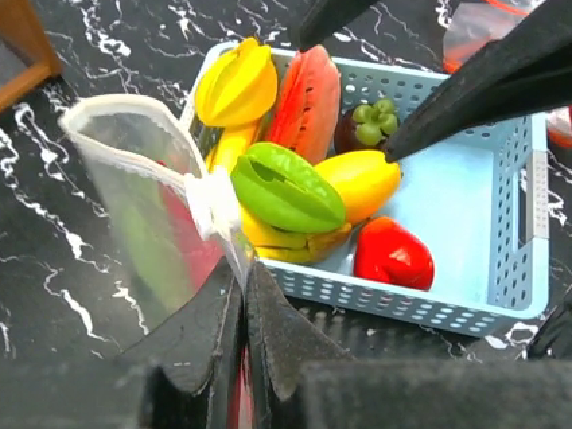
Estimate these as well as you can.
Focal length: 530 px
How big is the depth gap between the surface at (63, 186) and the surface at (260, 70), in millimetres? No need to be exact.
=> Approx. 68 mm
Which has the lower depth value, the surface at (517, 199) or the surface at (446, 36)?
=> The surface at (517, 199)
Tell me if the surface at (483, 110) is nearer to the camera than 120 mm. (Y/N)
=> N
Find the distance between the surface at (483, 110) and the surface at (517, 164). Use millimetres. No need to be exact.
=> Approx. 329 mm
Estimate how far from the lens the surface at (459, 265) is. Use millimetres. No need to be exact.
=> Approx. 470 mm
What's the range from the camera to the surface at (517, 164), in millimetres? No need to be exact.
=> Approx. 458 mm
